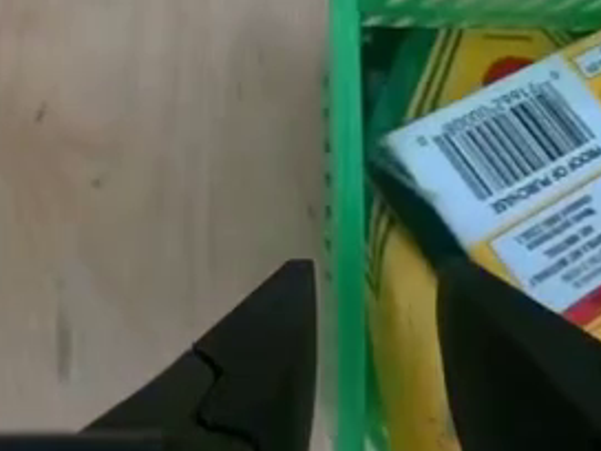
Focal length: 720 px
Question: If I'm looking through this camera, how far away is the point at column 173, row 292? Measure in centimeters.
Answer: I'd say 16.7 centimeters.

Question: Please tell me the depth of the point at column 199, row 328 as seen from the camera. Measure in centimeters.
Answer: Maybe 16.9 centimeters.

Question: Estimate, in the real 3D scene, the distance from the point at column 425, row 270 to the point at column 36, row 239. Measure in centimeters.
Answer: It comes to 8.9 centimeters.

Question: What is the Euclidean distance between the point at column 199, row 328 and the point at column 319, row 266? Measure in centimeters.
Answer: Around 3.2 centimeters.

